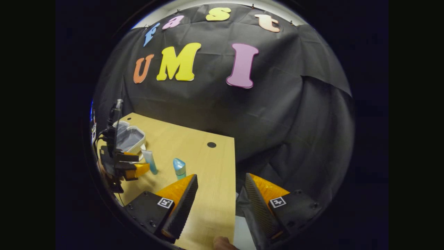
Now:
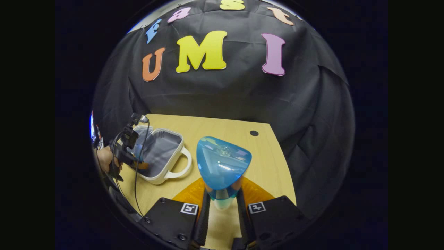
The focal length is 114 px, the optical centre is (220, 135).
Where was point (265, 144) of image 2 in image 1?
[218, 157]
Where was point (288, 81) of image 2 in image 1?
[259, 93]
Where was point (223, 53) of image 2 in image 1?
[194, 65]
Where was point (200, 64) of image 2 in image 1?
[174, 74]
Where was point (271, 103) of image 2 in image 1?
[237, 116]
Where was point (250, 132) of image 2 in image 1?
[208, 143]
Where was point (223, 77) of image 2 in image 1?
[190, 88]
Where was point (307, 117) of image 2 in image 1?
[280, 134]
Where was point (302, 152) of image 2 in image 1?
[273, 170]
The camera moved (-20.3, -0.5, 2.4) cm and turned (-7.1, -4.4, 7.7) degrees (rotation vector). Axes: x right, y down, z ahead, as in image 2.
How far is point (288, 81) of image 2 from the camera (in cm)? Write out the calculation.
Same point in image 1: (259, 93)
Lens distortion: too large to triangulate
Estimated depth ≈ 57.4 cm
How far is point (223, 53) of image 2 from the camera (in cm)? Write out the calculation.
Same point in image 1: (194, 65)
Lens distortion: too large to triangulate
Estimated depth ≈ 51.4 cm
